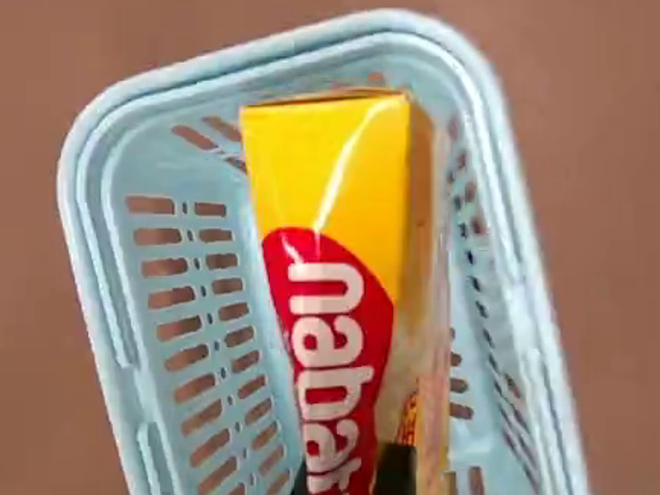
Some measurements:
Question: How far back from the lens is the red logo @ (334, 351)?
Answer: Roughly 0.108 m

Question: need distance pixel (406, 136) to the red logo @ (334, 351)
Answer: Roughly 0.040 m

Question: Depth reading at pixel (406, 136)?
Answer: Roughly 0.101 m

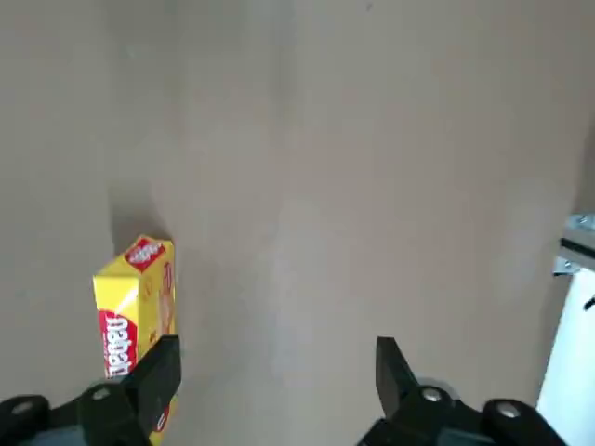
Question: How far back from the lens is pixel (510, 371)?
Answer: Roughly 0.480 m

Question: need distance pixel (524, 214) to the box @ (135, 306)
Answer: Roughly 0.423 m

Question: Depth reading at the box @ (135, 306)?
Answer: Roughly 0.290 m

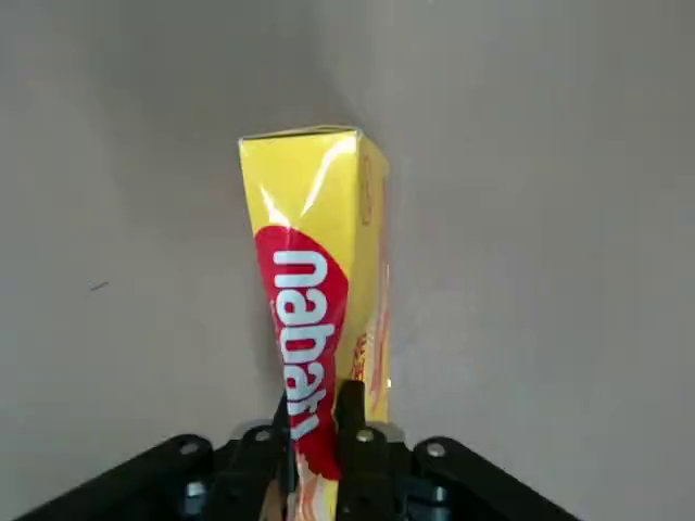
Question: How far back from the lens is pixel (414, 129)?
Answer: Roughly 0.216 m

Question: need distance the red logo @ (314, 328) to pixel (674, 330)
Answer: Roughly 0.248 m

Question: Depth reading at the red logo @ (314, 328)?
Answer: Roughly 0.118 m

